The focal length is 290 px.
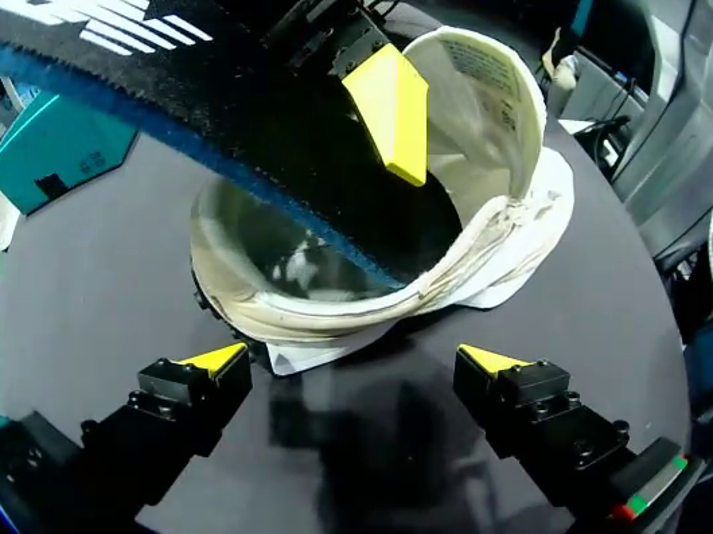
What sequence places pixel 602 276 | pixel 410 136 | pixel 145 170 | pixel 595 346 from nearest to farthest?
pixel 410 136 → pixel 595 346 → pixel 602 276 → pixel 145 170

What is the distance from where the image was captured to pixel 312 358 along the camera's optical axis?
164 millimetres

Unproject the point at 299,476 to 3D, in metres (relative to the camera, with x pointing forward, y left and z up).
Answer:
(0.143, 0.037, -0.135)

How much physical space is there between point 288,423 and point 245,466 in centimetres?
4.7

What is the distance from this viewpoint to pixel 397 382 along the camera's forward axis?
171 millimetres

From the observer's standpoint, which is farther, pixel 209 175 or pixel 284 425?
pixel 209 175

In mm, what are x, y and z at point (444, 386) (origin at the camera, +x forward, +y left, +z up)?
(169, -57, -79)

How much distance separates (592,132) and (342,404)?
0.88m

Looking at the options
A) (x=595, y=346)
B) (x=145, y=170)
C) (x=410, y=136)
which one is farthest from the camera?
(x=145, y=170)

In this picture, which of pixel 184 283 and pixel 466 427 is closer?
pixel 466 427

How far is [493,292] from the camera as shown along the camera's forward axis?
0.591ft

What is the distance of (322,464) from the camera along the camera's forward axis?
0.15 m

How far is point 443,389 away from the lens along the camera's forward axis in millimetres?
168

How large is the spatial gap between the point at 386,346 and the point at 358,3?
0.19 meters

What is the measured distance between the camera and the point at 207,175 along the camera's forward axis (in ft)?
0.80

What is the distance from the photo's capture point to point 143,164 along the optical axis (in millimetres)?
258

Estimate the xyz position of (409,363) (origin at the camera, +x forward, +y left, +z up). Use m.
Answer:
(0.177, -0.034, -0.064)

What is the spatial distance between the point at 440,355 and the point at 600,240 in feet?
0.72

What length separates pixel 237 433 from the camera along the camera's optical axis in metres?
0.15

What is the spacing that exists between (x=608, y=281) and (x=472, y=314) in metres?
0.16

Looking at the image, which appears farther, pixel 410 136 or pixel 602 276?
pixel 602 276

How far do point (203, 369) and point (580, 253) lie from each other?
0.30 m

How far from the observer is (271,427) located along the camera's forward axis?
157 mm
